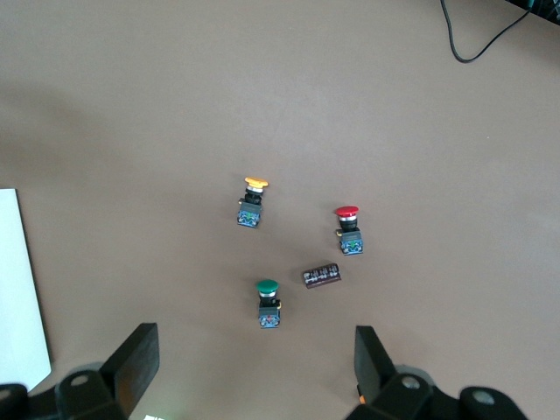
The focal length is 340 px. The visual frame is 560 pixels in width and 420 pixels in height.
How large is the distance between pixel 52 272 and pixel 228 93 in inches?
18.11

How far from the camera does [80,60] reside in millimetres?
563

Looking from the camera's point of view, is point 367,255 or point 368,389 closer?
point 368,389

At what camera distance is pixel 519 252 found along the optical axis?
58.9cm

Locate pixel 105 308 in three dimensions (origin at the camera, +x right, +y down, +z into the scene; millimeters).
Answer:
(-329, 181, 625)

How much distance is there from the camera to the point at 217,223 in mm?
596

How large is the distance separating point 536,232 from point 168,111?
26.29 inches

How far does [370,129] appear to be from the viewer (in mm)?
566

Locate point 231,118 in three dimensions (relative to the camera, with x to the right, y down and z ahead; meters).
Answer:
(-0.085, -0.156, 0.570)

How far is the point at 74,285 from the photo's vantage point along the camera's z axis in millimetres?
621

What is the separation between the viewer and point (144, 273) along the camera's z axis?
61.3cm

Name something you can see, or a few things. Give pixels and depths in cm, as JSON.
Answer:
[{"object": "button", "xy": [268, 302], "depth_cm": 58.7}]

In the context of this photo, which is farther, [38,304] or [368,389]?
[38,304]

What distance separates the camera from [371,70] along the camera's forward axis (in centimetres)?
55.2

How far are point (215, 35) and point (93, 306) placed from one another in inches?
20.90

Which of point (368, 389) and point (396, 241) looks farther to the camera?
point (396, 241)

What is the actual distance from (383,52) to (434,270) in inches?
15.07

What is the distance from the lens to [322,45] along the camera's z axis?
549mm
